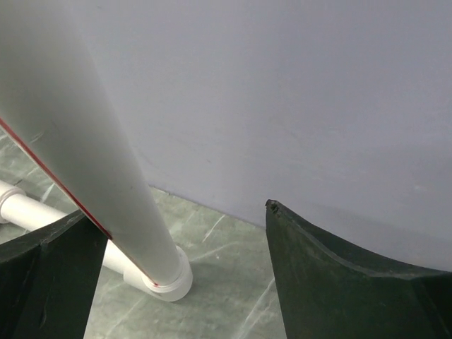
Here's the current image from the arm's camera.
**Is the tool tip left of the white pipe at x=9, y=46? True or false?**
false

